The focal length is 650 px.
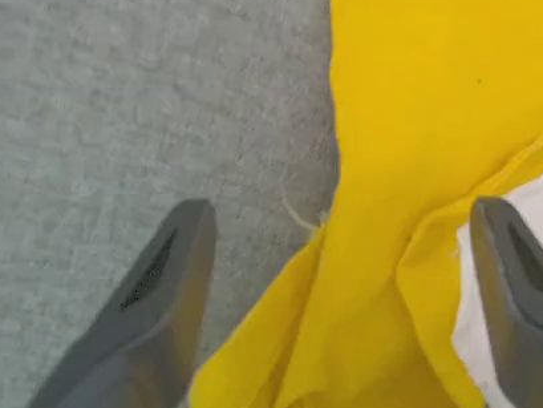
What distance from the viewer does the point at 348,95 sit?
5.25 inches

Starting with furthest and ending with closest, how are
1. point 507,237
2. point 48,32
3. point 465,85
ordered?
point 465,85 > point 48,32 > point 507,237

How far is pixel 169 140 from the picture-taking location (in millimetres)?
126

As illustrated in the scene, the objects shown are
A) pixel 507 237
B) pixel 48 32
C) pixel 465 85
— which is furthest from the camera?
pixel 465 85

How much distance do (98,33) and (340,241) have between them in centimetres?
5.9

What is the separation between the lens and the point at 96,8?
0.394 feet

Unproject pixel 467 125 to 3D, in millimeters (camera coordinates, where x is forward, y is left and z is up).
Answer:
(140, -43, 17)

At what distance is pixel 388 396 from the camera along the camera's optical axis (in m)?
0.134

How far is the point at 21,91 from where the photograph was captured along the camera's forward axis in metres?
0.117

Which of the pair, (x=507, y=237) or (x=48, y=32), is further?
(x=48, y=32)

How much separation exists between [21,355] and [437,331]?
0.074 meters

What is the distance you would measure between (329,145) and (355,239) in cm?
2.1

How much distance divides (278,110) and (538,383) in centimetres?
7.5

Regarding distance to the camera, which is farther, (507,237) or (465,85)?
(465,85)

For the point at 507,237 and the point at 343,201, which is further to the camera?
the point at 343,201

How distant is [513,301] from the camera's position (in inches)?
3.21

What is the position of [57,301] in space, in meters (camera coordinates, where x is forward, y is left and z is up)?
(0.121, 0.036, -0.016)

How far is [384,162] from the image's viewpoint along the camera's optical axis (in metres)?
0.134

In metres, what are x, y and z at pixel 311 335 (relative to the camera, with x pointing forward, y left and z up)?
(0.129, -0.008, -0.025)

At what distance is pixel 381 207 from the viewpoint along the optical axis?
0.436ft

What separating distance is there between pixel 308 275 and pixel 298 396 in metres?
0.022

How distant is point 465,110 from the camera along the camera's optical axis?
140 millimetres

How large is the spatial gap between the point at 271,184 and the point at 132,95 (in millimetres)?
31
